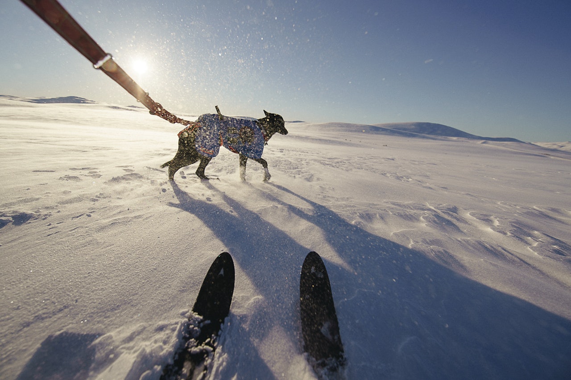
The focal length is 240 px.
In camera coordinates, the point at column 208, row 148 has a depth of 147cm.
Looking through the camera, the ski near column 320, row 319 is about 70cm away.
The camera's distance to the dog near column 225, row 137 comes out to 150cm.
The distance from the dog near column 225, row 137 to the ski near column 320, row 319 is 117cm.
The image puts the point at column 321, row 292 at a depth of 75cm.
